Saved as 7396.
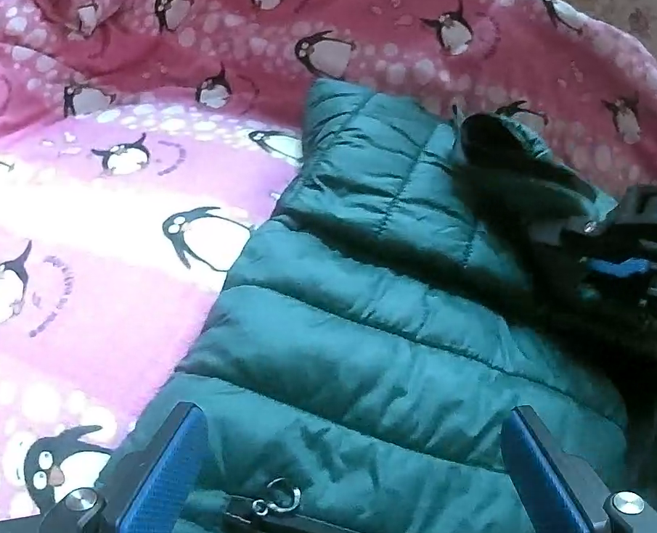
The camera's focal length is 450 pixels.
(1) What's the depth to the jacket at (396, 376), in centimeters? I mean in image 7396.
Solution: 17.2 centimetres.
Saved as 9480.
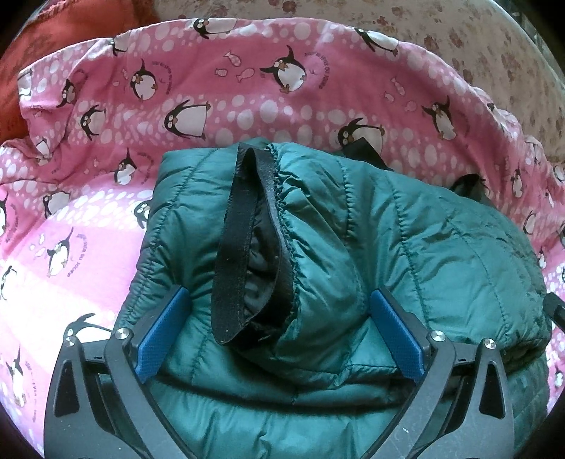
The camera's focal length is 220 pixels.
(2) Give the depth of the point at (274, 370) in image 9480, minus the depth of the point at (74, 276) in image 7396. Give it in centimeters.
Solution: -11.8 centimetres.
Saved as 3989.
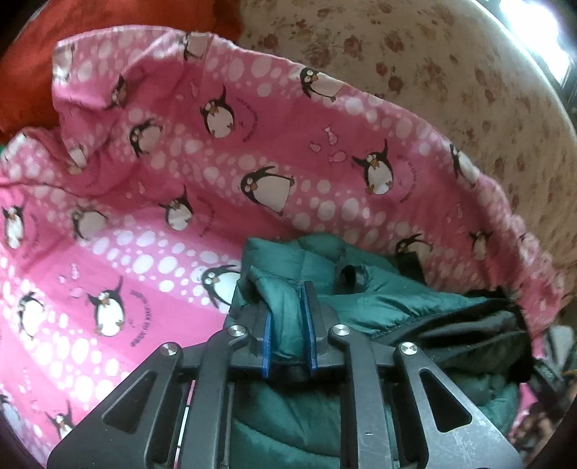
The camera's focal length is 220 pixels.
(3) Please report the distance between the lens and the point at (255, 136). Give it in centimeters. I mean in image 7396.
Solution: 34.6 centimetres.
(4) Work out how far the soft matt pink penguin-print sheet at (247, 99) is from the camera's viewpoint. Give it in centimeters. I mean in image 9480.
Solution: 19.6 centimetres.
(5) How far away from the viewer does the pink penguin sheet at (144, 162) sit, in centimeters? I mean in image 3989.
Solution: 21.8 centimetres.
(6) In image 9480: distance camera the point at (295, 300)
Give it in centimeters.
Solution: 7.8 centimetres.
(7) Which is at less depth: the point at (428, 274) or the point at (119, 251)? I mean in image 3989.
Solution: The point at (119, 251).
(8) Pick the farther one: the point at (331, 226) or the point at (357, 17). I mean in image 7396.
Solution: The point at (357, 17).
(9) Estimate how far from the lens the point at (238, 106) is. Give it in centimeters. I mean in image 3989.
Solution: 19.8 centimetres.
